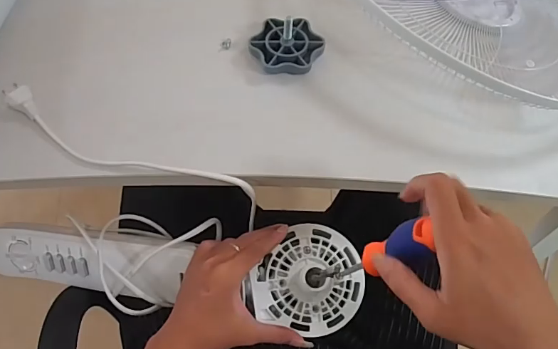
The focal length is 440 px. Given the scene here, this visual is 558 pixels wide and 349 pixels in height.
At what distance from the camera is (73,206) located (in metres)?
1.264

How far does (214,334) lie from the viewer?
0.379 meters

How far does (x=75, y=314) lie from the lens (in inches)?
18.01

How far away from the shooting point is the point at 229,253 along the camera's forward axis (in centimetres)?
41.0

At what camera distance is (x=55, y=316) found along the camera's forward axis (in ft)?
1.497

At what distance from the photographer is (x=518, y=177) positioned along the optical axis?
0.422 metres

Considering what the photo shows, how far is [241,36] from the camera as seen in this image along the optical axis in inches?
18.76

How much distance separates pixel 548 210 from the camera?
804mm

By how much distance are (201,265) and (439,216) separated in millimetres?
236

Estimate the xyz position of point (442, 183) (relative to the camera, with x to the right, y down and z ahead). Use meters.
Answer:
(0.105, 0.003, 0.270)

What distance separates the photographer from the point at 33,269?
484mm

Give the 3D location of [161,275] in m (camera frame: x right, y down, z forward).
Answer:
(-0.127, 0.105, 0.449)

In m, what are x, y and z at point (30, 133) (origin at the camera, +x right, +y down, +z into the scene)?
(-0.278, -0.059, 0.437)
